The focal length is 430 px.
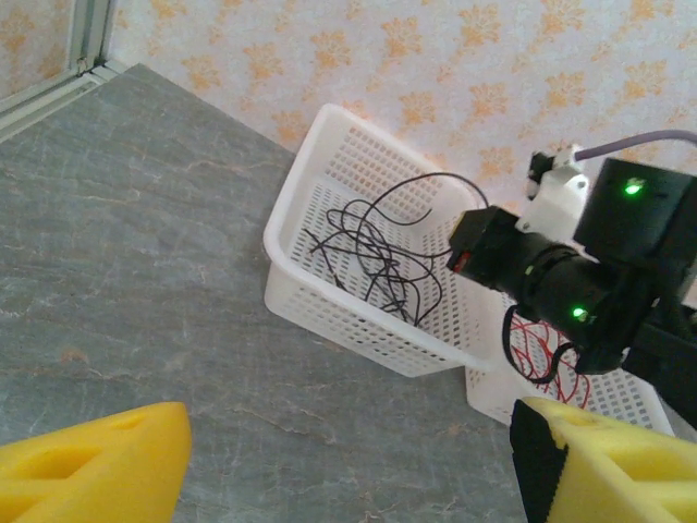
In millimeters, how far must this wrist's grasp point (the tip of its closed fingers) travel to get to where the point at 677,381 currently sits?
231

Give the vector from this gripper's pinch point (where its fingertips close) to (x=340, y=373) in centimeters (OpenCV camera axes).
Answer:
(-0.4, 8.0, 35.1)

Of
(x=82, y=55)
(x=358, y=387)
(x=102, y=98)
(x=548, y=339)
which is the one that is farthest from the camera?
(x=548, y=339)

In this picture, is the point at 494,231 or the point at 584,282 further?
the point at 494,231

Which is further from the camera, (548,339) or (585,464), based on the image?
(548,339)

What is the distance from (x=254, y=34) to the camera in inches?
22.23

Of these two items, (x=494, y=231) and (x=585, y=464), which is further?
(x=494, y=231)

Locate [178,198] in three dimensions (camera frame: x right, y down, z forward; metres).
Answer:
(-0.186, -0.072, 0.480)

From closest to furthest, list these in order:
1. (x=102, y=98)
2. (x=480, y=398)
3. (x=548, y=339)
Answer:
1. (x=480, y=398)
2. (x=102, y=98)
3. (x=548, y=339)

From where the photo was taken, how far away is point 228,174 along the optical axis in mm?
549

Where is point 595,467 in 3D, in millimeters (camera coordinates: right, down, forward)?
(37, 30, 63)

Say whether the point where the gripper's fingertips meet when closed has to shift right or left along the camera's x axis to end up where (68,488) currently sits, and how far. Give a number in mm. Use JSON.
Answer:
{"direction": "left", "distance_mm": 40}

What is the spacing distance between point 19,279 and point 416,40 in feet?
1.656

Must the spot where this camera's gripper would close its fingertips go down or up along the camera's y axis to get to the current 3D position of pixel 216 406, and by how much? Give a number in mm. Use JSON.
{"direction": "down", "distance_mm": 86}

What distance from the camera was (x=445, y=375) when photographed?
0.524 metres

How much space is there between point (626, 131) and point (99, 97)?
686 mm

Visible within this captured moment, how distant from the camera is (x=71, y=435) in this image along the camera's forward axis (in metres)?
0.075

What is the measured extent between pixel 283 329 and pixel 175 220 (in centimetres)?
16.5

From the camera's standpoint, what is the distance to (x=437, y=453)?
1.455 feet

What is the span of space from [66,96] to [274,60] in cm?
26.1

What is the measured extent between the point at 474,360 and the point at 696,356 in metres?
0.188

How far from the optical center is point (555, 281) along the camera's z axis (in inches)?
12.06

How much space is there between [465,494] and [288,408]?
0.205 metres

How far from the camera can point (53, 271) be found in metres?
0.356

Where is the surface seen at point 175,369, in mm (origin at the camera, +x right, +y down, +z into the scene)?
(-141, 90, 358)

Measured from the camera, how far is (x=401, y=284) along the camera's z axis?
0.579 metres

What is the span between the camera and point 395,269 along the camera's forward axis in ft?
1.956
